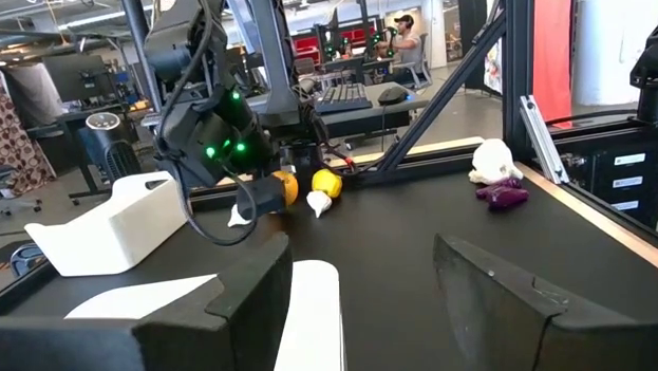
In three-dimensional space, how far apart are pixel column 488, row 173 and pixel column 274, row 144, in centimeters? 31.9
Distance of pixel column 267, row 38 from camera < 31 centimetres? no
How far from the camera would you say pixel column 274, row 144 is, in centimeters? 53.3
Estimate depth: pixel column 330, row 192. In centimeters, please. 53.8
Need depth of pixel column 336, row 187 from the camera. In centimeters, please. 54.5
